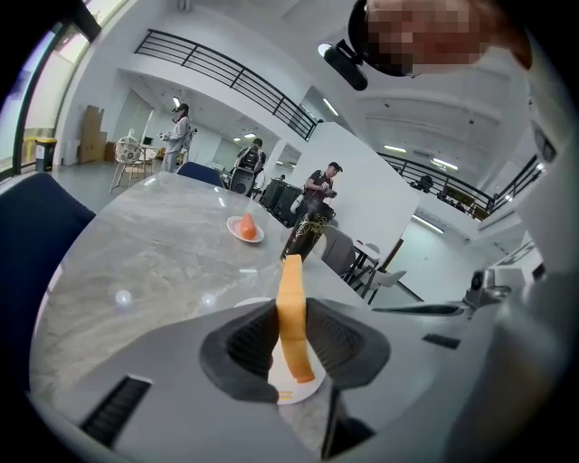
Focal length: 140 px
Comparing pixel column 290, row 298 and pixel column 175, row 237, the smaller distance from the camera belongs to pixel column 290, row 298.
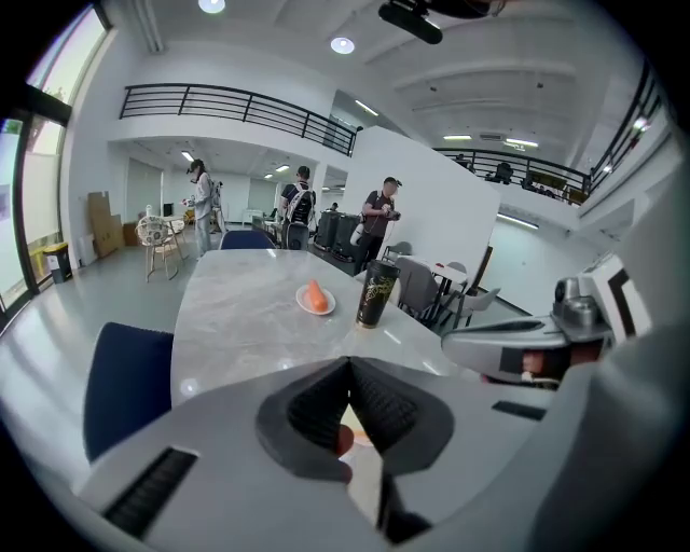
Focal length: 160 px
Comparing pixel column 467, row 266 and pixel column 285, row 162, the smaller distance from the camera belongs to pixel column 467, row 266.
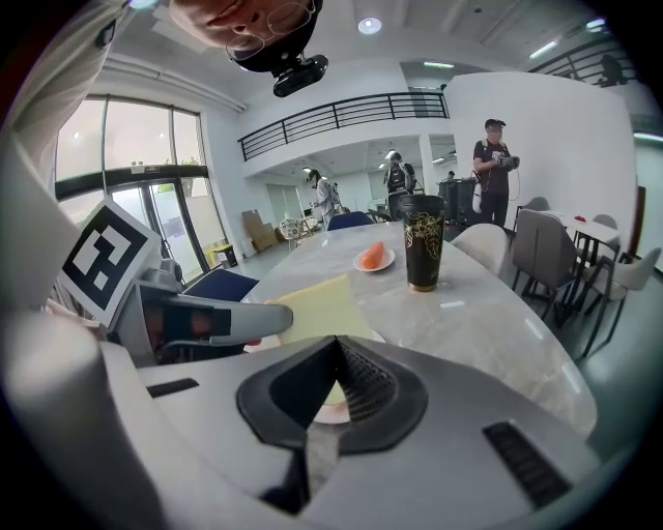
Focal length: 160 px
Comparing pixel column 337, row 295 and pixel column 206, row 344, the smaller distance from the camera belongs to pixel column 206, row 344.
